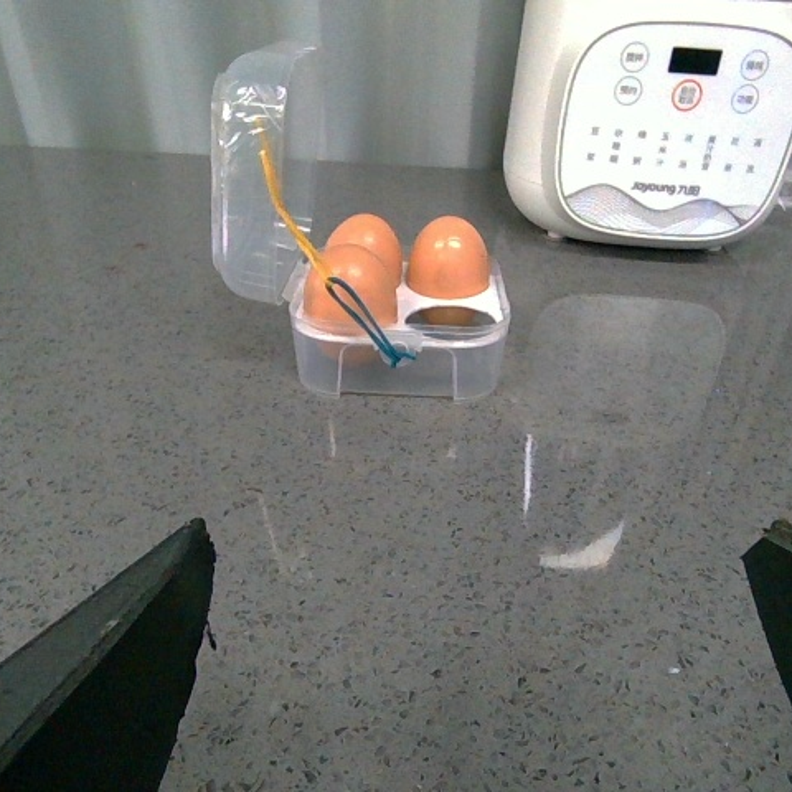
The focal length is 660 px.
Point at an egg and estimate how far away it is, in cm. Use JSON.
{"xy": [368, 231], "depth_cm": 31.9}
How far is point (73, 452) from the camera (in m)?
0.258
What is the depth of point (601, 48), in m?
0.405
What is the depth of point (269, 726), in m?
0.168
